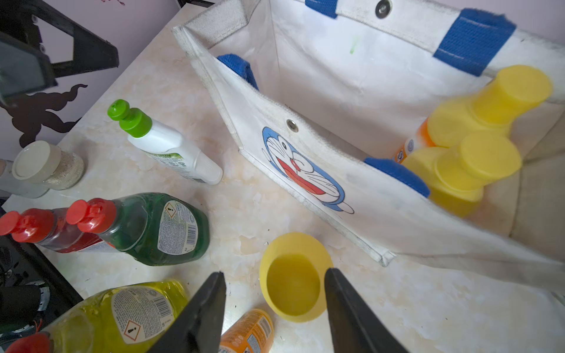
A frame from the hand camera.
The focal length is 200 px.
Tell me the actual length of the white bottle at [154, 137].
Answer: 19.8 cm.
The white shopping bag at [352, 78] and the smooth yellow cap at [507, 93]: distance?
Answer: 14.9 cm.
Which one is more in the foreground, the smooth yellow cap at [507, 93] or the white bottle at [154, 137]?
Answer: The smooth yellow cap.
